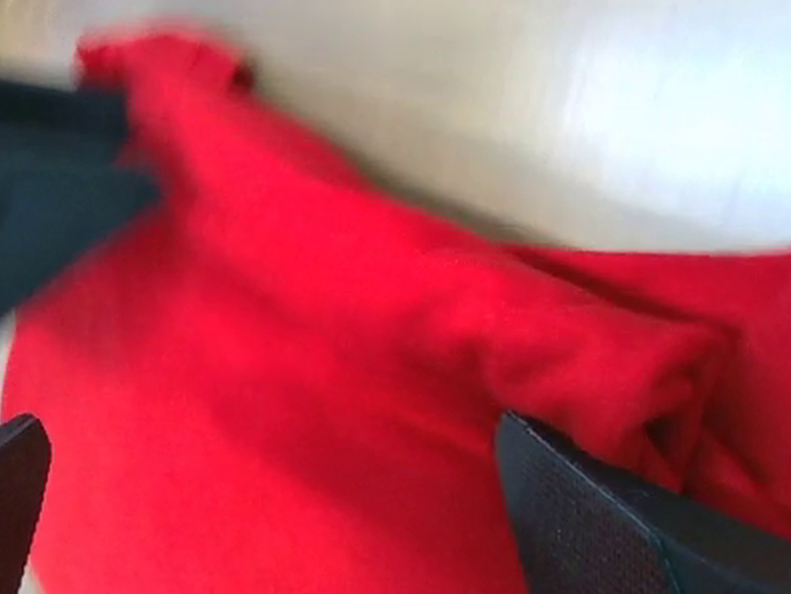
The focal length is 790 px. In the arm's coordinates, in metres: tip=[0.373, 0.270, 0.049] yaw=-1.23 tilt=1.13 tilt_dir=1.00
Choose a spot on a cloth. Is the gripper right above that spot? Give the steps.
Cloth: at (269, 383)
Where the gripper would land: (370, 414)
Gap right in the picture ≈ -0.033 m
Gap up in the picture ≈ 0.003 m
Picture right, in the arm's axes = (cos(yaw), sin(yaw)) = (cos(-1.23), sin(-1.23)) = (0.334, -0.942)
Picture up, in the arm's axes = (-sin(yaw), cos(yaw)) = (0.942, 0.334)
Move = gap right × picture right + gap up × picture up = -0.033 × (0.334, -0.942) + 0.003 × (0.942, 0.334) = (-0.008, 0.032) m
New position = tip + move = (0.373, 0.270) + (-0.008, 0.032) = (0.365, 0.302) m
Distance to move = √((-0.008)² + 0.032²) = 0.033 m
Lined up (within 0.02 m)? 0.033 ≥ 0.02, so no
